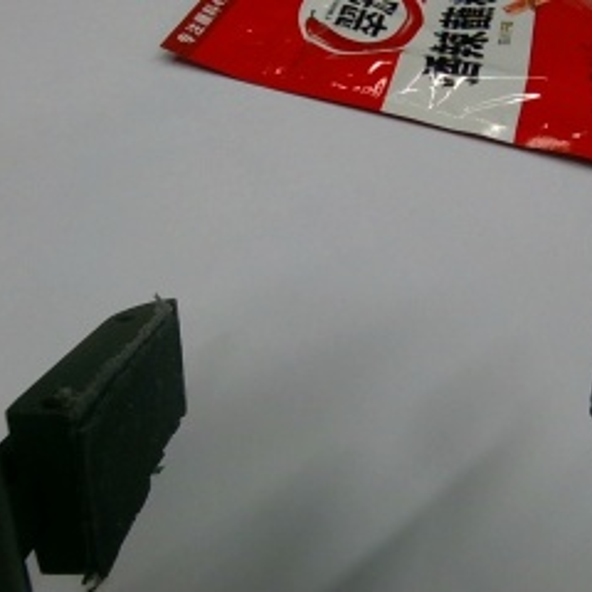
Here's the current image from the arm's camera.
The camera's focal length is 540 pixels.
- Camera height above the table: 13.7 centimeters
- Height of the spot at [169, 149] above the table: 0.0 centimeters
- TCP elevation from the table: 4.4 centimeters
